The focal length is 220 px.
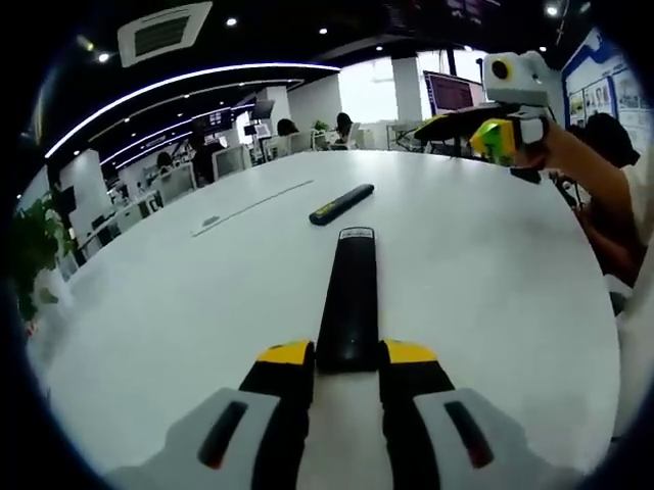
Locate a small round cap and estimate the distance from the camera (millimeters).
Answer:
(211,221), 360 millimeters

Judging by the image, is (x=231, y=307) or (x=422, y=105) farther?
(x=422, y=105)

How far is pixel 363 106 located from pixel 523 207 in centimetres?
512.6

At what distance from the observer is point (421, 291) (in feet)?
0.518

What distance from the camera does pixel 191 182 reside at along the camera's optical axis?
1.985 m

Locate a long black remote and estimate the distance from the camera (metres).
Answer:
(348, 291), 0.150 metres

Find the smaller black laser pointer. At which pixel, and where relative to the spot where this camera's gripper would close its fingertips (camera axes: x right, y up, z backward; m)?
(342, 204), offset (0.003, 0.111, -0.174)

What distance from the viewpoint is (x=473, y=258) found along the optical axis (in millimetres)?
180

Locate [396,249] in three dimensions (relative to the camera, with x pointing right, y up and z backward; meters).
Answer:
(0.054, -0.002, -0.209)

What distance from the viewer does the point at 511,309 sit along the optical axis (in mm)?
122

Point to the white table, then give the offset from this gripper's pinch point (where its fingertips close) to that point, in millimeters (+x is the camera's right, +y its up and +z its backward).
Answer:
(501,296), offset (130, 11, -11)

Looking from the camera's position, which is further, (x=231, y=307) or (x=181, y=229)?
(x=181, y=229)

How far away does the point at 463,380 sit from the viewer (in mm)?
91

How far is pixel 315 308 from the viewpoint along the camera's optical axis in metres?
0.157

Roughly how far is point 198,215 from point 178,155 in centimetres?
608.5

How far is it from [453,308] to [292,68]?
19.393 feet

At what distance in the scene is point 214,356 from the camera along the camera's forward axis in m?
0.122

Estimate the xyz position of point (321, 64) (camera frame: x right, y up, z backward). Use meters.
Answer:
(-0.486, 4.222, -3.594)

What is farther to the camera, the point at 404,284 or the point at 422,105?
the point at 422,105

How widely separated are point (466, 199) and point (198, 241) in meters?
0.442

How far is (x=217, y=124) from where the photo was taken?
94.39 inches
